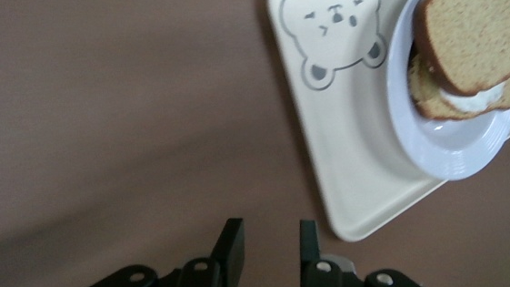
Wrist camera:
Q1. Forward distance along the gripper's pointing direction, fingertips to the plate at (x=451, y=150)?
(1) 9.2 in
(2) 4.5 in
A1. (1)

Q2. Forward distance along the gripper's pointing direction, fingertips to the top slice?
(1) 23.5 in
(2) 7.2 in
(3) 13.0 in
(4) 42.3 in
A2. (2)

Q3. Forward distance along the gripper's pointing direction, fingertips to the tray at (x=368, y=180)?
(1) 0.7 in
(2) 7.9 in
(3) 3.6 in
(4) 1.6 in
A3. (2)

Q4. Which way should the end effector shift to line up with the top slice, left or right?
(1) left
(2) right
A4. (2)

Q5. how far is the plate at (x=451, y=150) off the gripper centerline, left or right?
(1) 7.4 in right
(2) 7.4 in left
A5. (1)

Q6. Test item: indicate whether the tray is located left or right of the gripper.
(1) right
(2) left
A6. (1)

